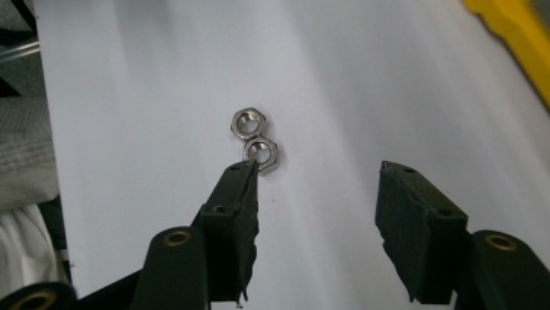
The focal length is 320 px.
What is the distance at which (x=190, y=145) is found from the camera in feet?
0.691

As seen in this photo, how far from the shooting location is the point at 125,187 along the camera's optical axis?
0.206 m

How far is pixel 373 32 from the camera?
22.3 cm

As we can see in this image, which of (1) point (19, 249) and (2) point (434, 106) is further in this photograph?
(1) point (19, 249)

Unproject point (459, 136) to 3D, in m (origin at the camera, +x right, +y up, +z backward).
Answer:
(0.114, 0.011, -0.191)

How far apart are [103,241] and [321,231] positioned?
134 millimetres

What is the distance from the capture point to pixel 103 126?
22.3 cm

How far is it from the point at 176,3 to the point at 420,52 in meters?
0.188

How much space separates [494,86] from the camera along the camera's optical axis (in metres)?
0.199

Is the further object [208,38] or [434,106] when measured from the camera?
[208,38]

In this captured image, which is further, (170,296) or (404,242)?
(404,242)

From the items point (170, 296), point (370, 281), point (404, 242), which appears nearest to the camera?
point (170, 296)

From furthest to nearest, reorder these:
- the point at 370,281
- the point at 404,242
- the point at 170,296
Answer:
the point at 370,281
the point at 404,242
the point at 170,296

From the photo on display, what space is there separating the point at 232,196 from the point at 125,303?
0.033 metres

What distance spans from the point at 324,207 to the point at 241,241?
117mm

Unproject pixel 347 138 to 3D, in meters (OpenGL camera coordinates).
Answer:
(0.046, 0.011, -0.199)

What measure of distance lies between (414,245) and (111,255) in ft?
0.598

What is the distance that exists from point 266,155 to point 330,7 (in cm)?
12.4

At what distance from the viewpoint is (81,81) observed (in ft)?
0.780

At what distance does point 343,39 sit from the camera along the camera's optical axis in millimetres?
224

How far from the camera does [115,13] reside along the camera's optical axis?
0.839 ft

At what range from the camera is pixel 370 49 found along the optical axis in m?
0.218

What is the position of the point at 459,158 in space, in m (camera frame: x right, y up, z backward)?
(0.112, -0.002, -0.187)
